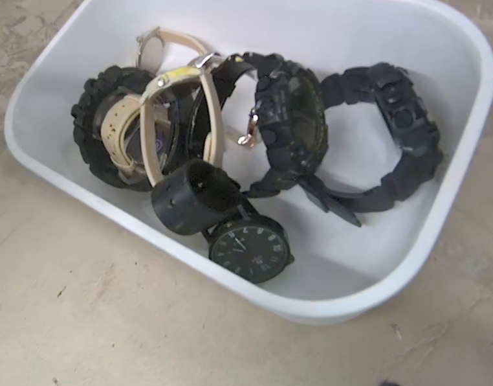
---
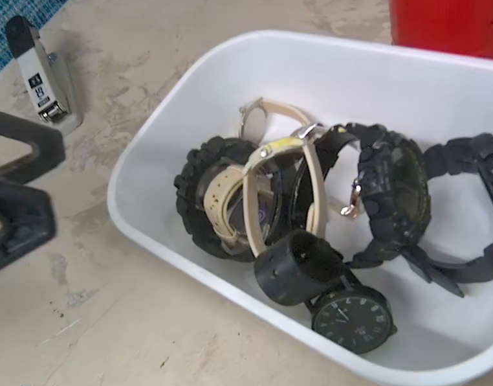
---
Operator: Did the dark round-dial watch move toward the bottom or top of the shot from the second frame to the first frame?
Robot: Top
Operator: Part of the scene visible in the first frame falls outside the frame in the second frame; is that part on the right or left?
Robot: Right
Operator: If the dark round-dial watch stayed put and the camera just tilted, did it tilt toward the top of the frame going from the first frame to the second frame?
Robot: Yes
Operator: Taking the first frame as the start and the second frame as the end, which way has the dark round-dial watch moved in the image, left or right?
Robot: Right
